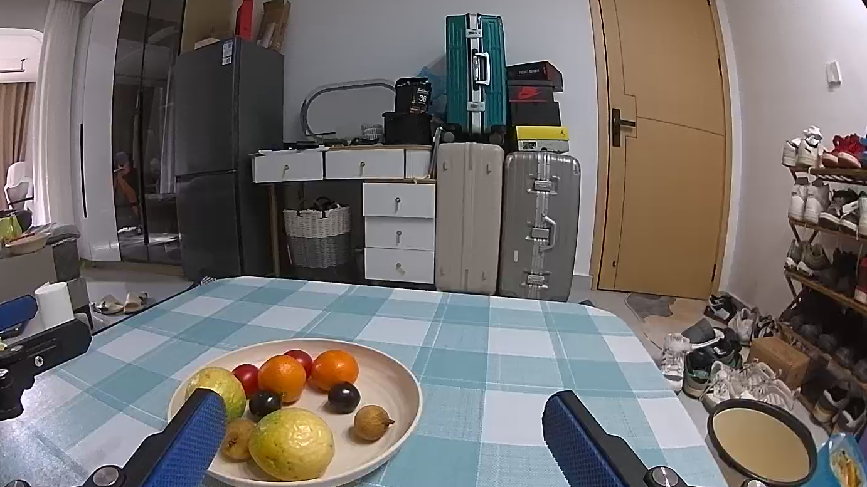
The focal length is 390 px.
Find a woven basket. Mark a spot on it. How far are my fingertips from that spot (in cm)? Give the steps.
Where the fingertips would meet: pixel (387, 395), depth ≈ 12.9 cm
Woven basket: pixel (316, 232), depth ≈ 209.3 cm
Ahead = object depth - fingertip depth = 209.3 - 12.9 = 196.4 cm
Right of the fingertips ≈ -37.8 cm
Down from the fingertips ≈ -35.0 cm
Total distance = √(ahead² + right² + down²) = √(196.4² + (-37.8)² + (-35.0)²) = 203.0 cm
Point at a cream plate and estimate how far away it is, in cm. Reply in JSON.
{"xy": [386, 382], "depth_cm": 35.6}
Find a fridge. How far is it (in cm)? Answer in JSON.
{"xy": [229, 84], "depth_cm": 196.1}
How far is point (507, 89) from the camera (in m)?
1.730
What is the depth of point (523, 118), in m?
1.751
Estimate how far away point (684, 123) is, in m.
1.728
